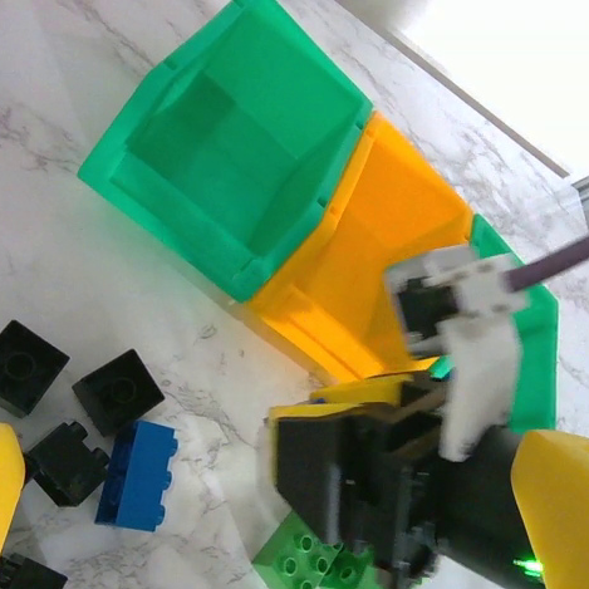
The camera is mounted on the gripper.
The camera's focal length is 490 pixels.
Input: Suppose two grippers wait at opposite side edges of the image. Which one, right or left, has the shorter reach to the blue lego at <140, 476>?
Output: left
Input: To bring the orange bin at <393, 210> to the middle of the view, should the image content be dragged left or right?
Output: left
